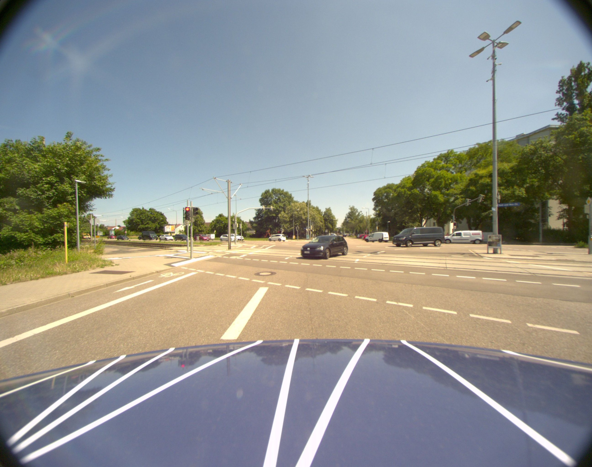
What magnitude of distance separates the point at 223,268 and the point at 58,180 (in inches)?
604

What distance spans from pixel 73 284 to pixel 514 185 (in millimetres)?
41562

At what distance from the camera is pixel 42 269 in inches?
329

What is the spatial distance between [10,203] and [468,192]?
1949 inches

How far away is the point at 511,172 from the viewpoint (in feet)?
91.2

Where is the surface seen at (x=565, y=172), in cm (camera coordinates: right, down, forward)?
(3276, -778, 2542)

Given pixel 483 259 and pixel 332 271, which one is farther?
pixel 483 259

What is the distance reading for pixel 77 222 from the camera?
15587 mm

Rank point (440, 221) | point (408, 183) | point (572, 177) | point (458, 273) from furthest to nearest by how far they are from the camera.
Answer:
point (440, 221) > point (408, 183) > point (572, 177) > point (458, 273)

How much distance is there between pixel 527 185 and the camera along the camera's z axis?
26.8 metres

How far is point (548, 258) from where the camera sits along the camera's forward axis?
39.4ft

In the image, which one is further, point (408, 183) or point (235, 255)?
point (408, 183)

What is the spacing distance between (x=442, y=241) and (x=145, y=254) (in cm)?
2709

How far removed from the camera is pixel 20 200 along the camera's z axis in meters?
13.8

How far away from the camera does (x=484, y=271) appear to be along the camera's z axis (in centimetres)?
889

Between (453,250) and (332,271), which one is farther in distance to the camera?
(453,250)

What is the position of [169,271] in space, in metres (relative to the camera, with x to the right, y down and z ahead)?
(-5.85, 1.61, 9.51)

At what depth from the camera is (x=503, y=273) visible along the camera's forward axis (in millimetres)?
8246

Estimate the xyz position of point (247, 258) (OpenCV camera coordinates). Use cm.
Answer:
(-337, 156, 1400)

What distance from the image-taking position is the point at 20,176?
1400 cm

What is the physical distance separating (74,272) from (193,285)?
16.8 feet

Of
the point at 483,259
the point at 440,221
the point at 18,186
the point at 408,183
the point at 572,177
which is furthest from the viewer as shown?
the point at 440,221

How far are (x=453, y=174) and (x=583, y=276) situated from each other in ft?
123
